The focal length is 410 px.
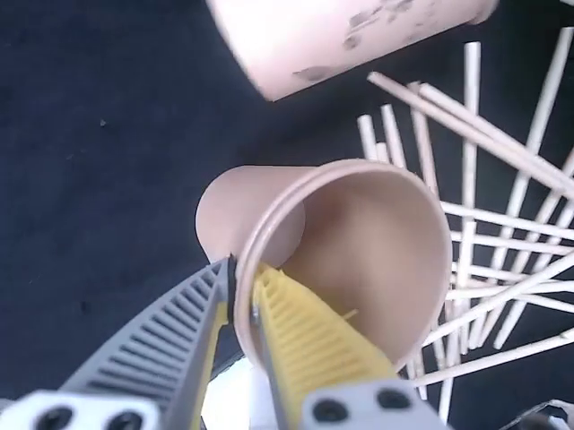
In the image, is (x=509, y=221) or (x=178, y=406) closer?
(x=178, y=406)

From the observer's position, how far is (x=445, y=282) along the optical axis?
0.152 metres

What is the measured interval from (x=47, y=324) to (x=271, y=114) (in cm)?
19.4

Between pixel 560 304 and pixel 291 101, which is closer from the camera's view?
pixel 291 101

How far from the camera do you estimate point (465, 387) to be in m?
0.286

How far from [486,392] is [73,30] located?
338mm

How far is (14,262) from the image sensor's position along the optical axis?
24.2cm

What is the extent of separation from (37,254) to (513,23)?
0.283 metres

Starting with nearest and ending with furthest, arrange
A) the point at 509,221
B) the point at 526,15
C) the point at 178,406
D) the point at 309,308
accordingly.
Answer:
the point at 178,406 < the point at 309,308 < the point at 526,15 < the point at 509,221

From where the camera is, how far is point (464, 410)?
29.5 centimetres

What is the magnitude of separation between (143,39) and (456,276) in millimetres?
214

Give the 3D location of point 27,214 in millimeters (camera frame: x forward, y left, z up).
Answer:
(230, 140, -3)

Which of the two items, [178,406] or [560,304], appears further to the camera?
[560,304]

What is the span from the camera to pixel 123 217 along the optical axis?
0.231m

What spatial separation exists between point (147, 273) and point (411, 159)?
16.6 cm

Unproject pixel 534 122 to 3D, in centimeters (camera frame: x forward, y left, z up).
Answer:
(21.5, -13.5, 4.6)

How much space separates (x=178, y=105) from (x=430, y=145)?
0.437 feet

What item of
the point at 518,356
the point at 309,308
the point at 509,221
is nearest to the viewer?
the point at 309,308

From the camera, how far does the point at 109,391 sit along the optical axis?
79mm

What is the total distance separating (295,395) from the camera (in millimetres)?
82

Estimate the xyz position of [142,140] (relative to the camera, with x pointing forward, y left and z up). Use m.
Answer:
(0.215, 0.071, 0.036)

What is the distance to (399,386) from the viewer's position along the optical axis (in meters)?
0.078

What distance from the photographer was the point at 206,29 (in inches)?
7.65
